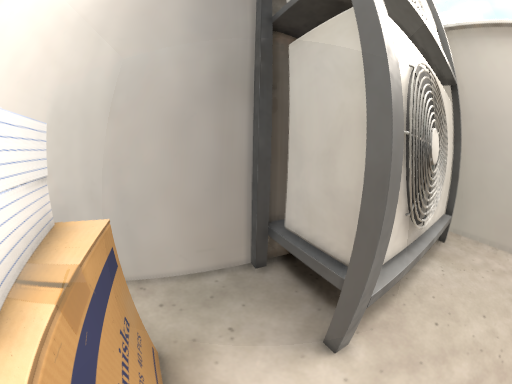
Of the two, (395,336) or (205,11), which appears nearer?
(395,336)

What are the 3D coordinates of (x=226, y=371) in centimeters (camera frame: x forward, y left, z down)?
(23.8, 5.1, 31.3)

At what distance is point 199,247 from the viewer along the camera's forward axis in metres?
0.533

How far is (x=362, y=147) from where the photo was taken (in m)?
0.298

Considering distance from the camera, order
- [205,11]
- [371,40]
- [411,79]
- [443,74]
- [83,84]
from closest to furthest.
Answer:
[371,40] < [411,79] < [83,84] < [205,11] < [443,74]

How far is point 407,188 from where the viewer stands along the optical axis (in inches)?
12.22

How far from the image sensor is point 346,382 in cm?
19.6

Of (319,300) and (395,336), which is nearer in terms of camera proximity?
(395,336)

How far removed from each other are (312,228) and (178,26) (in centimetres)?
64.1

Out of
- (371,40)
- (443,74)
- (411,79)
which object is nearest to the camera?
(371,40)

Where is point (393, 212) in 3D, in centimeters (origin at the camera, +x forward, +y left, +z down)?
(21.7, -18.4, 2.7)

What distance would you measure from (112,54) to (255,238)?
66.0 cm

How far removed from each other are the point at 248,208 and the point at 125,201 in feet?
1.134

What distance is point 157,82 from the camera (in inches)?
15.58

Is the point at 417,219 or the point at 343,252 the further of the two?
the point at 417,219

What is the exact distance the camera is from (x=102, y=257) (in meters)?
0.150

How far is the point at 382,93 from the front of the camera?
0.185 metres

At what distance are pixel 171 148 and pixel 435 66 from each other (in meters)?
1.000

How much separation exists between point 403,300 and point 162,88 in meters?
0.844

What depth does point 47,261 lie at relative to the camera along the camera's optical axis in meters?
0.087

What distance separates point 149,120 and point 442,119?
0.834 m

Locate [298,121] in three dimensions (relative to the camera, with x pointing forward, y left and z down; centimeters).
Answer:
(45.3, -10.4, -17.3)

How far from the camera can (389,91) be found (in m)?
0.175
